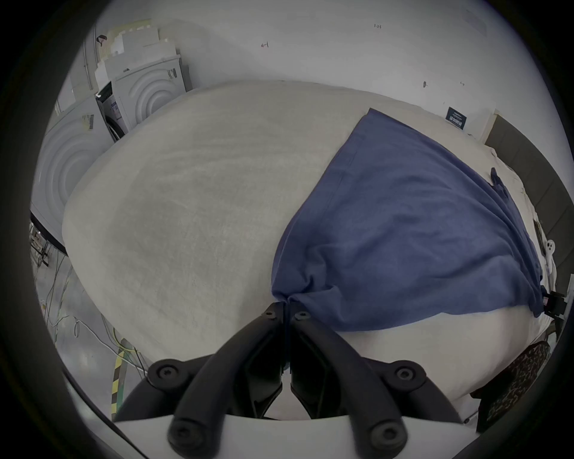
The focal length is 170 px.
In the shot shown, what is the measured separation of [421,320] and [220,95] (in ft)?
2.678

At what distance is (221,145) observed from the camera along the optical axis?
23.8 centimetres

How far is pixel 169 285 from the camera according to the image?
120 mm

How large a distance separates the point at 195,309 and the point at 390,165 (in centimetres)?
28.4

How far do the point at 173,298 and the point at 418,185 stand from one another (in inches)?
12.09

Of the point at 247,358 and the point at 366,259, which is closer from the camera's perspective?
the point at 247,358

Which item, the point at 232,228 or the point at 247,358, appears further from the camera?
the point at 232,228

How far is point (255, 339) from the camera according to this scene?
0.066 metres

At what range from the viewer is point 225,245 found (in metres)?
0.141

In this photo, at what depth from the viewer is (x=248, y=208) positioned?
164mm

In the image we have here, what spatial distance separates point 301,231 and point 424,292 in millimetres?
128

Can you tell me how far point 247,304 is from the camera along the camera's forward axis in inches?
4.51

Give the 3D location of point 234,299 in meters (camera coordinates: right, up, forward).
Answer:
(-0.039, -0.052, 0.116)

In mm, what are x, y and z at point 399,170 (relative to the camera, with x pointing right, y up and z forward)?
(157, 83, 195)

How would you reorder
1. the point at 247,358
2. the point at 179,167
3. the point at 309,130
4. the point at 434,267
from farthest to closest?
the point at 309,130 > the point at 179,167 > the point at 434,267 > the point at 247,358

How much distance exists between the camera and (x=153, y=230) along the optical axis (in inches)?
5.97

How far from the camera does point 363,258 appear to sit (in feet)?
0.432

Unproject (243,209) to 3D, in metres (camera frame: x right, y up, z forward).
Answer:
(-0.044, 0.021, 0.163)

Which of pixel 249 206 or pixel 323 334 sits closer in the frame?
pixel 323 334

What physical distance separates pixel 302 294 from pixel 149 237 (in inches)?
6.71

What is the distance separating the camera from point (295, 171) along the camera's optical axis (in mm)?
194

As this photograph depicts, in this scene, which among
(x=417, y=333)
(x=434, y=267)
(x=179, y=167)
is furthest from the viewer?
(x=179, y=167)

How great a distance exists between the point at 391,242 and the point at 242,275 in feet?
0.445
